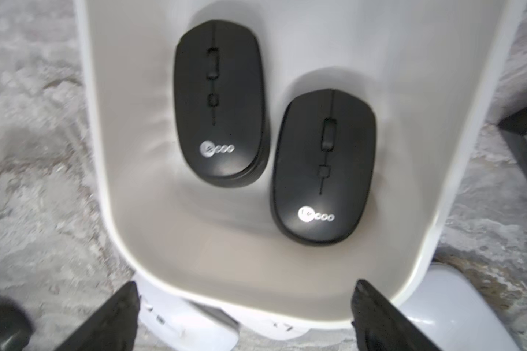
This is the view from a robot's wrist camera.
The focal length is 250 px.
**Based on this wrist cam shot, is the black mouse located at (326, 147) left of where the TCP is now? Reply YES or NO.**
NO.

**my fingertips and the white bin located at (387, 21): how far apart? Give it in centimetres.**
The distance from the fingertips to the white bin located at (387, 21) is 15.5cm.

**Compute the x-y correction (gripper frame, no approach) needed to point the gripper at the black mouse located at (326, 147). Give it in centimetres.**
Aligning the claw with the black mouse located at (326, 147) in the tool frame takes 4.4cm right and 2.8cm up.

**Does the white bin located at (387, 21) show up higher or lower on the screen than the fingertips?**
In the image, the white bin located at (387, 21) appears higher than the fingertips.

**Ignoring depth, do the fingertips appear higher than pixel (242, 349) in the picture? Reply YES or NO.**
YES.

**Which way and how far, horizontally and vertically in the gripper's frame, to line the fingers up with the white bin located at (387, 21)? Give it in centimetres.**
The alignment correction needed for the white bin located at (387, 21) in the end effector's frame is 8.0cm right and 9.0cm up.

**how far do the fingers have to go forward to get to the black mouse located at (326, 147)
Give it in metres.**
Along where the gripper points, the separation between its tips and the black mouse located at (326, 147) is 0.067m.

